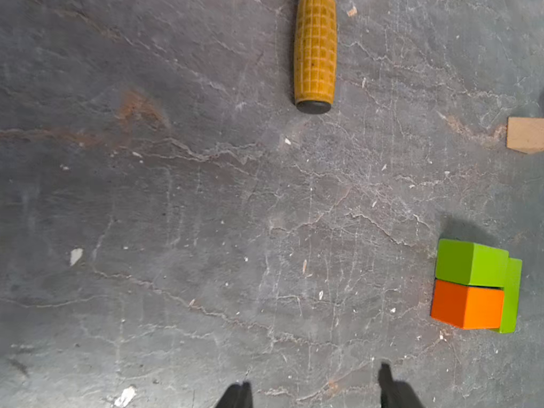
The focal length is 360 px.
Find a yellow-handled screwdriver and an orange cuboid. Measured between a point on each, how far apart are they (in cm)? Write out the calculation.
Yellow-handled screwdriver: pixel (316, 6), depth ~ 18.0 cm
Orange cuboid: pixel (465, 306), depth ~ 26.4 cm
Offset in the image plane ~ 19.7 cm
Depth offset = 26.4 - 18.0 = 8.4 cm
Straight-line distance = sqrt(offset in the image plane**2 + depth offset**2) = sqrt(19.7**2 + 8.4**2) = 21.4 cm
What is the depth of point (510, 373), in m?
0.39
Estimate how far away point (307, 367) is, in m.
0.21
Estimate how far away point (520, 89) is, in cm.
37.3
